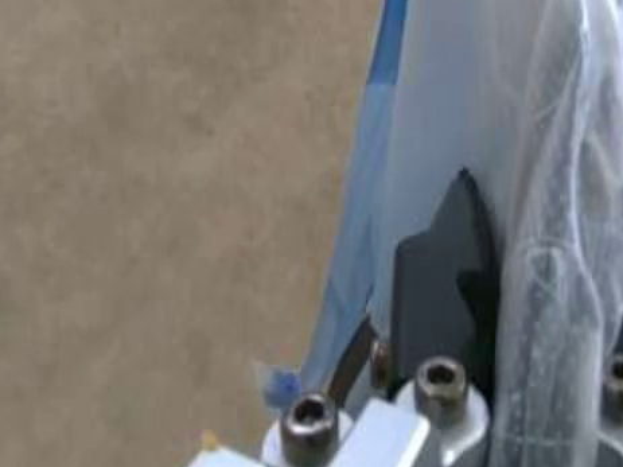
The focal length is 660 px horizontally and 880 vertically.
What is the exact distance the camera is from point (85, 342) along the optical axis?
54.4 centimetres

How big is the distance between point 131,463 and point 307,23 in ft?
1.31

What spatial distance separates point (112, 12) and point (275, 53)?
0.16 metres

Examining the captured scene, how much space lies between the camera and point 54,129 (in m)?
0.61

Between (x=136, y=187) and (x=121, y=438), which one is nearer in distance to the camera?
(x=121, y=438)

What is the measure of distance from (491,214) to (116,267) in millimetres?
496

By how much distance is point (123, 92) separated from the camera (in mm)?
643

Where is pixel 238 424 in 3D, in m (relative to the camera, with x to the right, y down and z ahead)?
(-0.055, 0.115, 0.548)

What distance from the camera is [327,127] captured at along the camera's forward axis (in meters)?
0.69

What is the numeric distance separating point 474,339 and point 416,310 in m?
0.01

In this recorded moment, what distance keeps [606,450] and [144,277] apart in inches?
20.39

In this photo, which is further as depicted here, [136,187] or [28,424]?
[136,187]

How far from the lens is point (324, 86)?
2.344 feet

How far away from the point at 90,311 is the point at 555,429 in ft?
1.67

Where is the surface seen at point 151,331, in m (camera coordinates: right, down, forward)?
(-0.125, 0.059, 0.561)

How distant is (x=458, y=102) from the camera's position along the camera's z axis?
0.13 meters

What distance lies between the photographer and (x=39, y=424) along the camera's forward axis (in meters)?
0.51

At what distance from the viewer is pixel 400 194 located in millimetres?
155

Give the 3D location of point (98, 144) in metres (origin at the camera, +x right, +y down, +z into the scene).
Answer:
(-0.180, -0.058, 0.614)

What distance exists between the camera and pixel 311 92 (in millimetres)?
708
